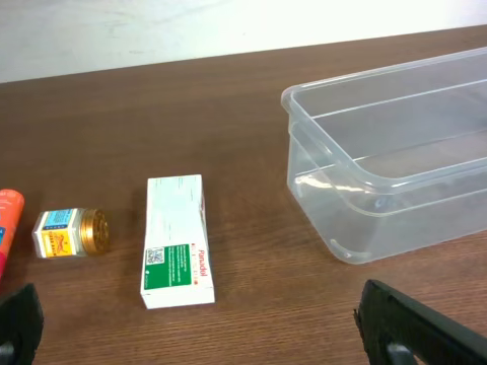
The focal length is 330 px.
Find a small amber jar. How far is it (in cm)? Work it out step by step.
Pixel: (70, 231)
Edges: (32, 234), (107, 230)
Size in pixels = √((107 − 32)² + (234 − 230)²) = 75 px
Actual size ≈ 5.9 cm
Distance = focal length × actual size ÷ size in pixels = 330 × 5.9 ÷ 75 = 26.0 cm
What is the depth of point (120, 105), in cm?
48.9
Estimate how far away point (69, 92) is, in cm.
53.4
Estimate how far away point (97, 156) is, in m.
0.398
